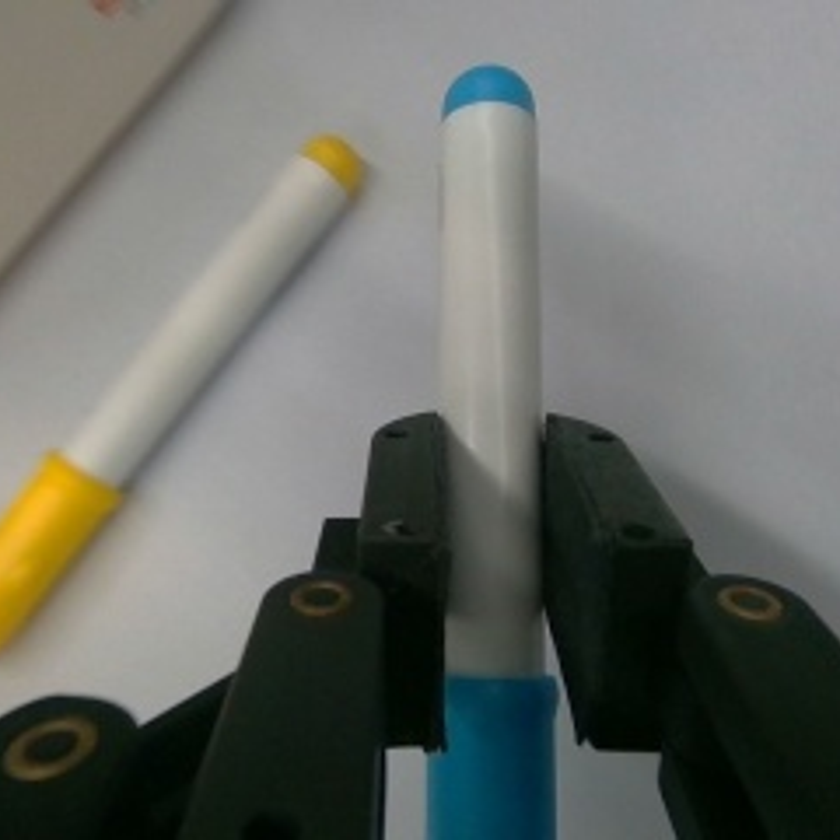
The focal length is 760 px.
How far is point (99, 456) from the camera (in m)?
0.155
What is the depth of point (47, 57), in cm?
15.6
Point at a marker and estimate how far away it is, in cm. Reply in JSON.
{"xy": [64, 505], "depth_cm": 15.3}
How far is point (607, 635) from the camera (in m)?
0.074
